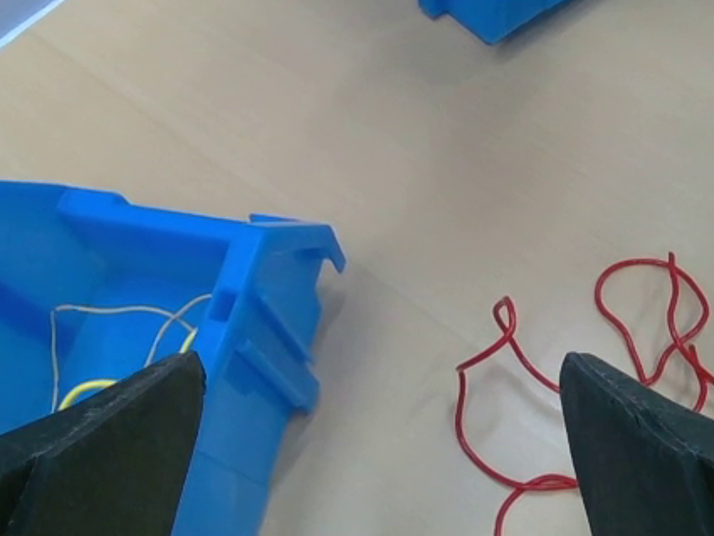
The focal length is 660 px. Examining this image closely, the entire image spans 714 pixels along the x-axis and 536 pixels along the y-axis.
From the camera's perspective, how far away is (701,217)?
0.321m

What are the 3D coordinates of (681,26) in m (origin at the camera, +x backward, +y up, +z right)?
(-0.380, 0.144, 0.193)

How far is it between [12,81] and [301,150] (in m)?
0.223

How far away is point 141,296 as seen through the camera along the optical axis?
0.361 meters

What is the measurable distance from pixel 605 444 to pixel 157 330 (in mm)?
278

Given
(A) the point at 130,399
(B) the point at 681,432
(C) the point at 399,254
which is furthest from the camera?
(C) the point at 399,254

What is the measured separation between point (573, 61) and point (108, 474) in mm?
359

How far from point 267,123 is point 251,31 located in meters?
0.082

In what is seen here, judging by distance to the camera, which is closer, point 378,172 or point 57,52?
point 378,172

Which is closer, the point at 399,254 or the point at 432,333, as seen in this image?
the point at 432,333

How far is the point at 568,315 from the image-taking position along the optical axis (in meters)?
0.311

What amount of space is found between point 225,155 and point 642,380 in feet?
0.864

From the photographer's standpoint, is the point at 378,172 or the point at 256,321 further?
the point at 378,172

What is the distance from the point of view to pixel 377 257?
34.8 centimetres

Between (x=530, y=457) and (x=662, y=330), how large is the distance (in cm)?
8.8

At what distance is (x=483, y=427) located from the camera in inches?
11.60

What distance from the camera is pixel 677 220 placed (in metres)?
0.323

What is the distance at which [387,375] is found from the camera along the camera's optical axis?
0.316 meters

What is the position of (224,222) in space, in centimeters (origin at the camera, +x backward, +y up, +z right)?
(-30.8, 2.1, -6.0)

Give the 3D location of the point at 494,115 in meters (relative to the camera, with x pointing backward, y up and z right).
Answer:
(-0.376, 0.088, 0.080)

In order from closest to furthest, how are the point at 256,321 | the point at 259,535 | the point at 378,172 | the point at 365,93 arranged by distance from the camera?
1. the point at 256,321
2. the point at 259,535
3. the point at 378,172
4. the point at 365,93

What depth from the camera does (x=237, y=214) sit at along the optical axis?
1.241 feet

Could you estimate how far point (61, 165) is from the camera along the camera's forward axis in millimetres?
422
